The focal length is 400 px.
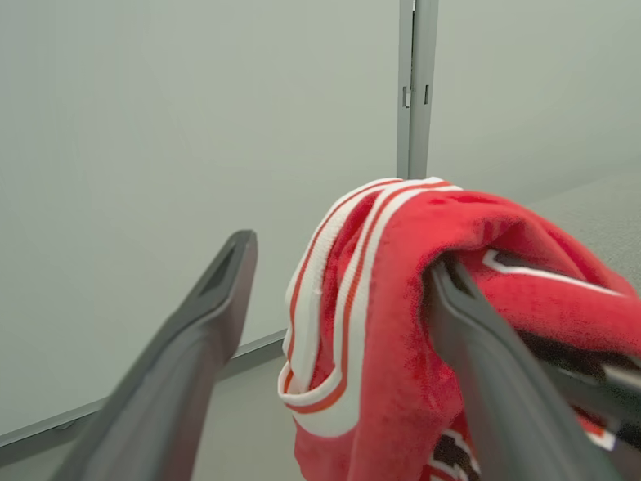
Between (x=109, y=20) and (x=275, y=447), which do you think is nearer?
(x=109, y=20)

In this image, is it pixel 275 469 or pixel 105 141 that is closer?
pixel 105 141

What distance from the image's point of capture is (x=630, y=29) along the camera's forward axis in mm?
921

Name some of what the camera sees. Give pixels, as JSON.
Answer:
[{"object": "clothing", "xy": [390, 333]}]

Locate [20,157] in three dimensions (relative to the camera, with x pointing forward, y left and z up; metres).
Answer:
(0.462, 0.351, 0.097)

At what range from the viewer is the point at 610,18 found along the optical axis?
2.850 feet

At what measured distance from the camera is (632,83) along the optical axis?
1012 mm

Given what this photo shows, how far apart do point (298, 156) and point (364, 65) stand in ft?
0.590

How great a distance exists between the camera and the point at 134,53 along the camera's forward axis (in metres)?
0.474

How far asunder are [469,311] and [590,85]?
112.2 centimetres

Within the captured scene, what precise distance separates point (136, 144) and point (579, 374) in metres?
0.541

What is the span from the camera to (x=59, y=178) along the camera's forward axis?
1.607ft

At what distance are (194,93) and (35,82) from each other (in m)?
0.179

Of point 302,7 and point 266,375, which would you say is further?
point 266,375

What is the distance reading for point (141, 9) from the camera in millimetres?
459

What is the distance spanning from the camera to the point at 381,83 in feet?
2.158

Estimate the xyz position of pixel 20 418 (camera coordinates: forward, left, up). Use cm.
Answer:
(58.4, 43.7, -26.0)

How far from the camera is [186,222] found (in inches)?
23.30
